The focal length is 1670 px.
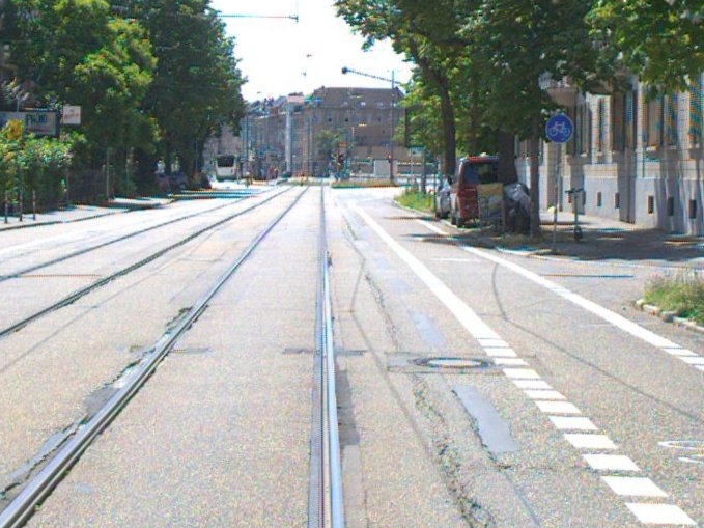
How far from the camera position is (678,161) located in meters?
42.5

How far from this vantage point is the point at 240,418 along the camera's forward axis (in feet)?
35.3

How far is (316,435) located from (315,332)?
6365 millimetres

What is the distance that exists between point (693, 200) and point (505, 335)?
25.8 m

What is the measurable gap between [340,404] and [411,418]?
0.99 meters

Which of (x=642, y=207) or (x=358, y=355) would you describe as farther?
(x=642, y=207)

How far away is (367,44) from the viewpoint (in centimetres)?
6361

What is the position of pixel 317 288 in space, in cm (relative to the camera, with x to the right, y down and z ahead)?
(-46, 32, 2236)

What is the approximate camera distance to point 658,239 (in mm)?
37384

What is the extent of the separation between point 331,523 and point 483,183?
36.5m

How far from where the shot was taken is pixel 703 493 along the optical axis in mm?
8453

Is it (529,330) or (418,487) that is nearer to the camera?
(418,487)

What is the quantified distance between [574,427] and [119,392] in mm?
3517

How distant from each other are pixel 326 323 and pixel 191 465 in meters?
8.95

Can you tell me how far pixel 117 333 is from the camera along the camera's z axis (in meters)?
16.1

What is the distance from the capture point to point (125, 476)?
344 inches

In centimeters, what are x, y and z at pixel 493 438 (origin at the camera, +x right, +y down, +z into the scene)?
(84, 99, 1004)

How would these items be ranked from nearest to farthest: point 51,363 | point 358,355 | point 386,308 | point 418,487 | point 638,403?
point 418,487 < point 638,403 < point 51,363 < point 358,355 < point 386,308

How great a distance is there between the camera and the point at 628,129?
49884 mm

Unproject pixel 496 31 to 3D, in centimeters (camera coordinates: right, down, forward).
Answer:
(347, -536, 4026)

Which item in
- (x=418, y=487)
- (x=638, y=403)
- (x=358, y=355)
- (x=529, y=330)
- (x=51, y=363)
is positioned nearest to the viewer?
(x=418, y=487)

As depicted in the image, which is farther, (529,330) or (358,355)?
(529,330)

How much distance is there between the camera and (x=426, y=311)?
18752 millimetres
